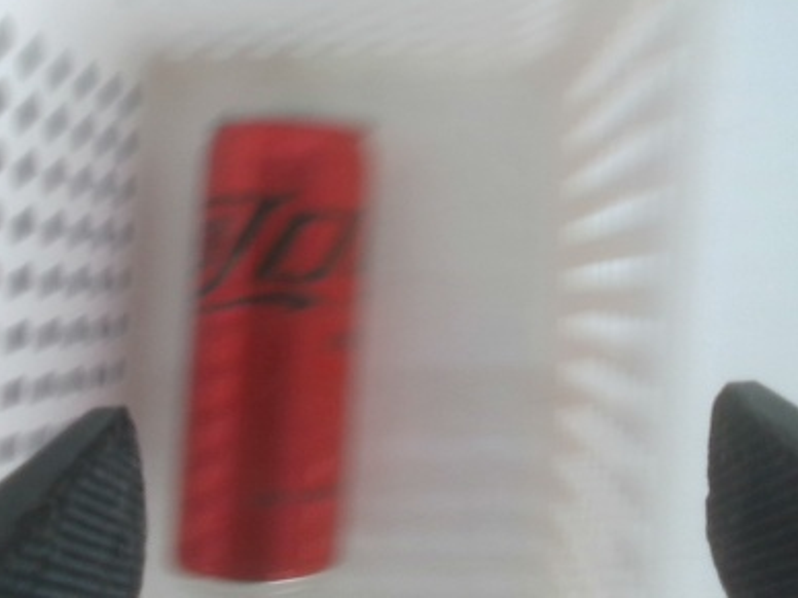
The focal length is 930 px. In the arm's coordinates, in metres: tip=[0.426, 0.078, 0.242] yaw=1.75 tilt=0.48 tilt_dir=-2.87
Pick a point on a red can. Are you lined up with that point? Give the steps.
Red can: at (282, 237)
Going straight down, the gripper lands at: (452, 383)
Gap right in the image ≈ -0.048 m
Gap up in the image ≈ 0.048 m
Image right, in the arm's axes = (cos(yaw), sin(yaw)) = (cos(1.75), sin(1.75)) = (-0.178, 0.984)
Image up, in the arm's axes = (-sin(yaw), cos(yaw)) = (-0.984, -0.178)
Move = gap right × image right + gap up × image up = -0.048 × (-0.178, 0.984) + 0.048 × (-0.984, -0.178) = (-0.039, -0.056) m
New position = tip + move = (0.426, 0.078) + (-0.039, -0.056) = (0.387, 0.022) m
Length of the move = √((-0.039)² + (-0.056)²) = 0.068 m
Lined up (within 0.02 m)? 0.068 ≥ 0.02, so no
